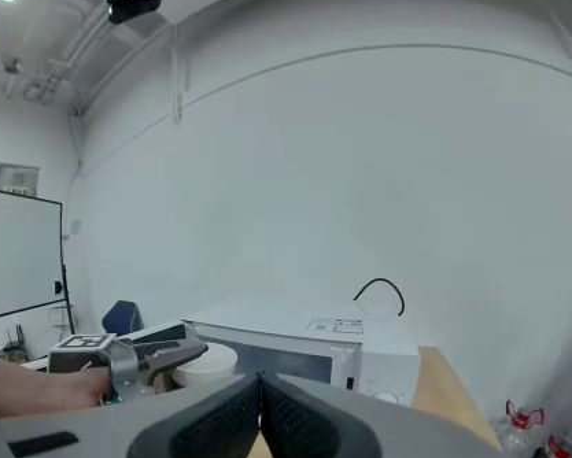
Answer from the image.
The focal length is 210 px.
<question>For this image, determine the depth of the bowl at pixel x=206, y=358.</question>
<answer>0.231 meters</answer>
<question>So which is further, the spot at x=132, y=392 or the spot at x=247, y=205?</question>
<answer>the spot at x=247, y=205</answer>
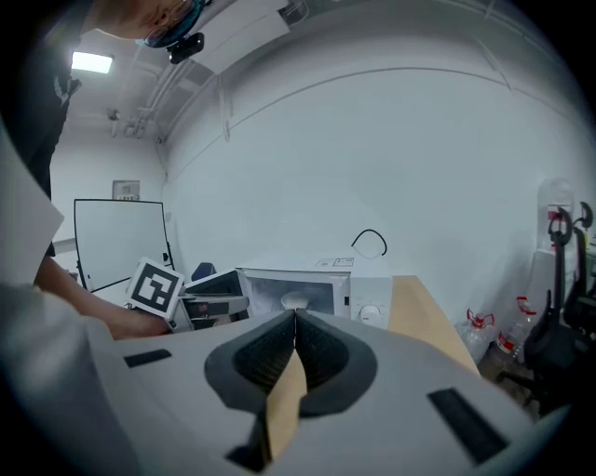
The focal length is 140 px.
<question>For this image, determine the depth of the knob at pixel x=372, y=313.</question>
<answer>0.224 meters</answer>
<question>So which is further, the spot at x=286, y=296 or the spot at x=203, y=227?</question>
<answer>the spot at x=203, y=227</answer>
